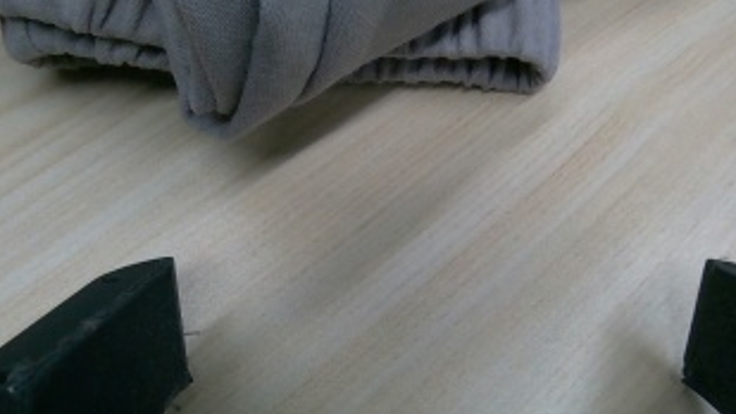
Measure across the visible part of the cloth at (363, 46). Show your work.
True span ≈ 12.0 cm
Edge pixels: (5, 46), (558, 46)
Span in the image = 558 - 5 = 553 px
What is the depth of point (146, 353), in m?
0.072
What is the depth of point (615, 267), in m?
0.108
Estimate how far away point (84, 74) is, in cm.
12.8
